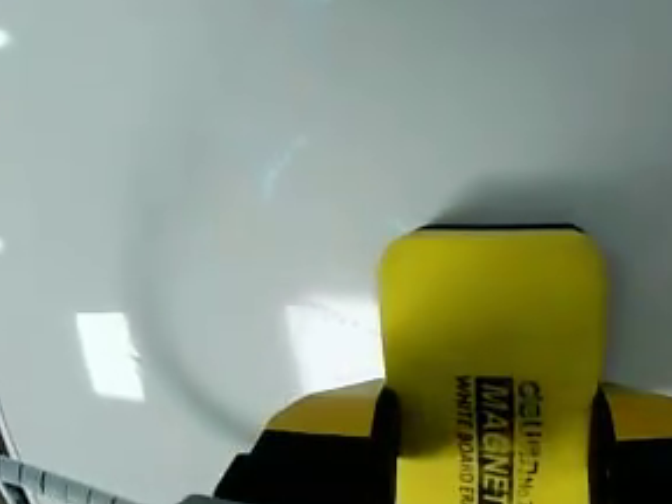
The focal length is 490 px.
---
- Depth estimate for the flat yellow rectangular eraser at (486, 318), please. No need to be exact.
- 4 inches.
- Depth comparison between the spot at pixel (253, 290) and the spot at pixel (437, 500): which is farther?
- The spot at pixel (253, 290).
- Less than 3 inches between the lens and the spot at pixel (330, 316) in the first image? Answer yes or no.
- No.
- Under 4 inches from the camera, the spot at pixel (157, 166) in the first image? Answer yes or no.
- No.
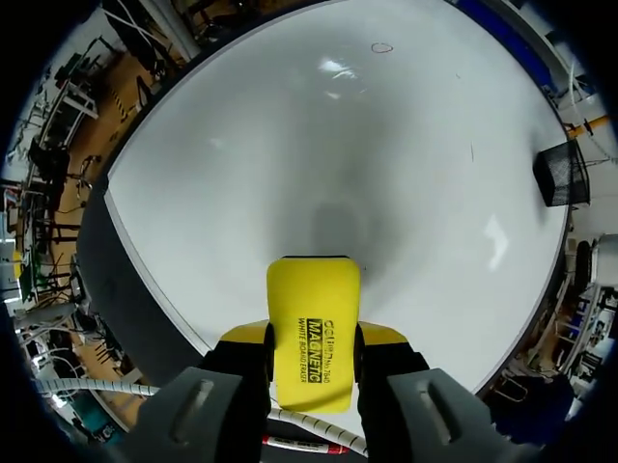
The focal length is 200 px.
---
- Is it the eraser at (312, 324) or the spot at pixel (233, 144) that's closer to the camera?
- The eraser at (312, 324).
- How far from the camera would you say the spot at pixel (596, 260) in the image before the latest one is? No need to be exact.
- 3 inches.
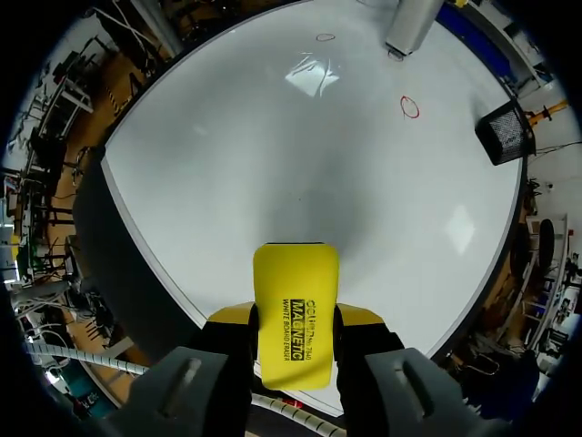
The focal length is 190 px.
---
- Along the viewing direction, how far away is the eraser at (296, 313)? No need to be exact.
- 4 inches.
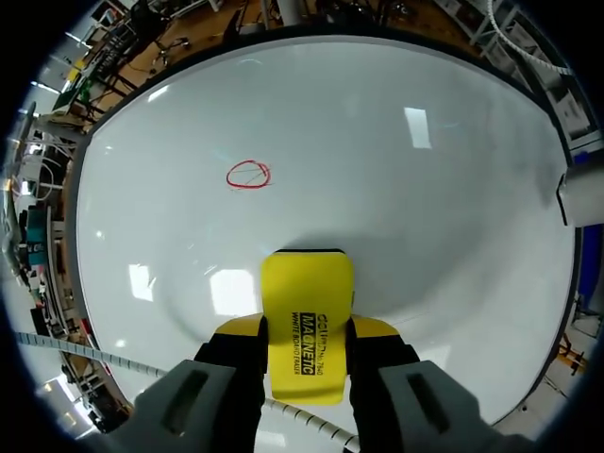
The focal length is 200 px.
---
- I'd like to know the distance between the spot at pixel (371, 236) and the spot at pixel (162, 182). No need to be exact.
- 7 inches.
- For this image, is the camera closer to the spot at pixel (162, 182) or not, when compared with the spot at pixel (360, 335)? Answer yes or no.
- No.
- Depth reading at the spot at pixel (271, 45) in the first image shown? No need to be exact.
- 6 inches.
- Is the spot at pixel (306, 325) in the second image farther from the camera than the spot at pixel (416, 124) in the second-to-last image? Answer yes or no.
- No.
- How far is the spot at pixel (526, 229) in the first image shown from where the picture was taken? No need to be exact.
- 4 inches.
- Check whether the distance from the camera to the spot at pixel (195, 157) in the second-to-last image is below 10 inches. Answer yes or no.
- Yes.
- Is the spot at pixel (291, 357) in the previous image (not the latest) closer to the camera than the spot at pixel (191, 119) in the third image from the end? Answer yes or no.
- Yes.
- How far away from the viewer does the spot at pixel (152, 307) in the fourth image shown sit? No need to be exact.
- 6 inches.
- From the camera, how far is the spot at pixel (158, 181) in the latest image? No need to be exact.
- 6 inches.
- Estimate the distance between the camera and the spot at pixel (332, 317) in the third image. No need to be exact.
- 4 inches.
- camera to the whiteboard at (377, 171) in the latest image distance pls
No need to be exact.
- 5 inches.
